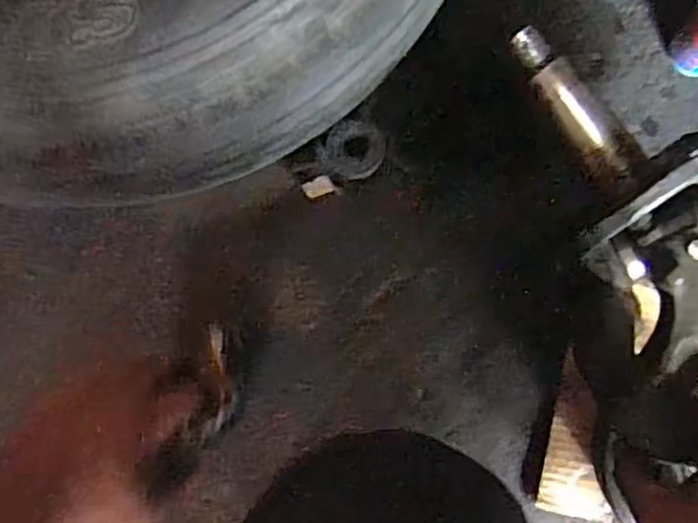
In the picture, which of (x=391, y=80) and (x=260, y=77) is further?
(x=391, y=80)

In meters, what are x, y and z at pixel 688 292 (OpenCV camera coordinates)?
(0.272, 0.025, 0.523)

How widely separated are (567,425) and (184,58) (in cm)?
45.2

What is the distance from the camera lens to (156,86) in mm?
482

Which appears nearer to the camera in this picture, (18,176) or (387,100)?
(18,176)

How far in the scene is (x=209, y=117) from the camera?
19.32 inches

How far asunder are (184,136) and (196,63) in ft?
0.162

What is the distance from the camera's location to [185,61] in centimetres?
48.1

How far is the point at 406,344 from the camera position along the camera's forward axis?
659 mm

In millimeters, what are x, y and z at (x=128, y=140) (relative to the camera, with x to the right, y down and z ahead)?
(-148, -80, 489)

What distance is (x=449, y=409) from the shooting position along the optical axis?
2.105 ft

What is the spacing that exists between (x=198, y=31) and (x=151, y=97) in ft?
0.177

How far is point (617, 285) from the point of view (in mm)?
542

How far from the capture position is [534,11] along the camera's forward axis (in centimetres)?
67.0

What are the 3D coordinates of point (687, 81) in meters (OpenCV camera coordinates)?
(0.332, -0.175, 0.658)

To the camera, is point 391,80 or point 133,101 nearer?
point 133,101

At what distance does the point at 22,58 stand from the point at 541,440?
20.41 inches

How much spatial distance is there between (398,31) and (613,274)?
25.5 cm

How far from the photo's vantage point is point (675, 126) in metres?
0.653

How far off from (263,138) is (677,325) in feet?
1.180

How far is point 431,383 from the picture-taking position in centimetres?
65.0
